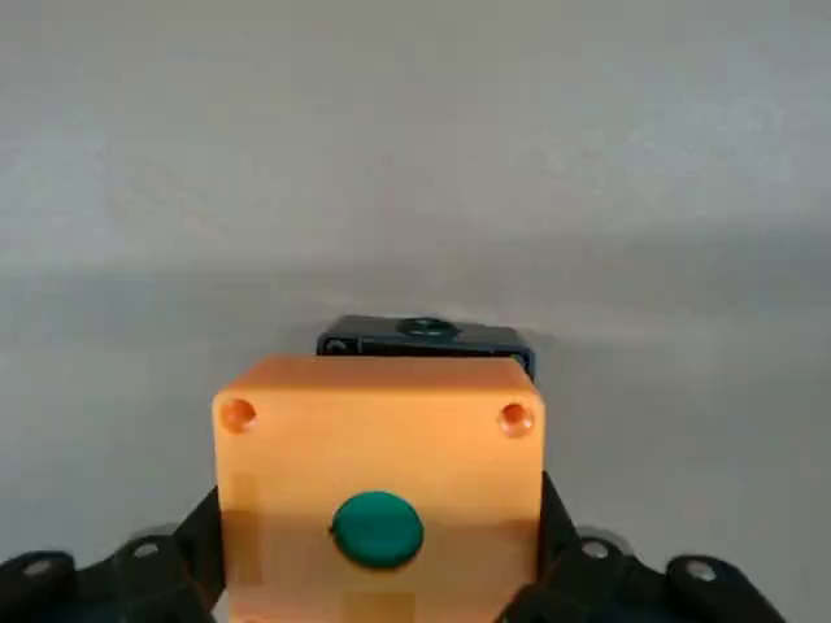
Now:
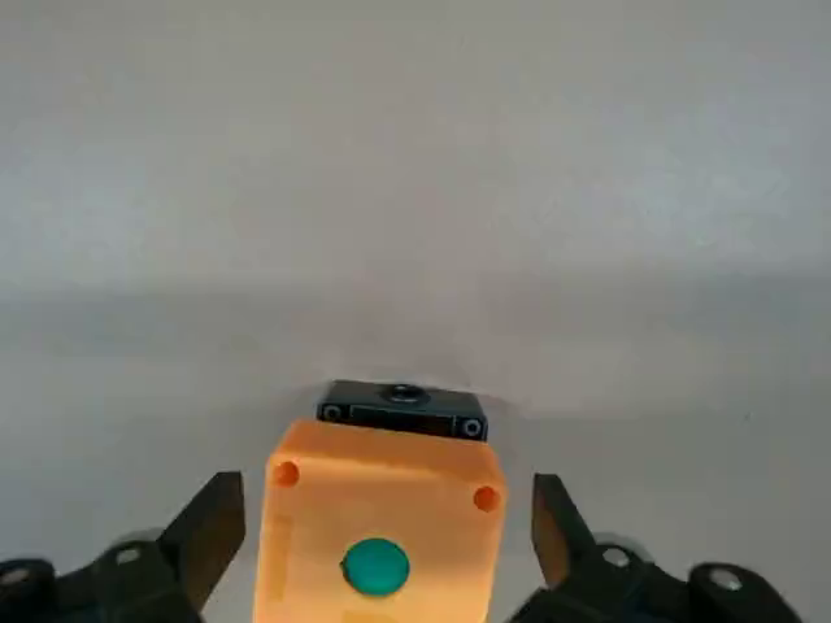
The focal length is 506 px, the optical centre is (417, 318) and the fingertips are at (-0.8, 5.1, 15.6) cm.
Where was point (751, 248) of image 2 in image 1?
out of view
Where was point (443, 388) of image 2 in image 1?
[476, 323]
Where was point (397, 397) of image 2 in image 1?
[419, 331]
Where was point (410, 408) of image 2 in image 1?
[435, 341]
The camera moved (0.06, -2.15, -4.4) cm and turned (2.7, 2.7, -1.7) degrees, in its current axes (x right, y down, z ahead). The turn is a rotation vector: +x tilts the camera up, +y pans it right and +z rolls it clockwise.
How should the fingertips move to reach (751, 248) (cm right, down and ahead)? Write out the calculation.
In image 1: out of view, so can't triangulate
Depth ≈ 22.6 cm
Right of the camera ≈ 15.1 cm
Down from the camera ≈ -3.2 cm
From the fingertips = (right, down, depth) − fingertips = (15.1, -3.2, 22.6) − (-0.8, 5.1, 15.6) = (15.9, -8.3, 7.0) cm
Is that point where the fingertips would close? no
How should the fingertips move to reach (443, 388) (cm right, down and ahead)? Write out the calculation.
In image 1: (476, 323)
Lens distortion: small
Without the rotation = (476, 323) rotated by (-2.7, -2.7, 1.7) degrees = (451, 348)
Parallax in y = 348 − 388 = -40 px
Pixels from centre = 348 − 318 = 30 px
Depth = (focal length × move down − pixels from centre × move ahead) / parallax = (506 × (-2.15) − 30 × (-4.4)) / (-40) = (-1087.9 − (-132)) / (-40) = -955.9 / (-40) = 23.9 cm
Right of the camera = (x − centre x) × depth / focal length = (443 − 417) × 23.9 / 506 = 1.2 cm
Down from the camera = (y − centre y) × depth / focal length = (388 − 318) × 23.9 / 506 = 3.3 cm
From the fingertips = (right, down, depth) − fingertips = (1.2, 3.3, 23.9) − (-0.8, 5.1, 15.6) = (2.0, -1.8, 8.3) cm
Is that point where the fingertips would close? no
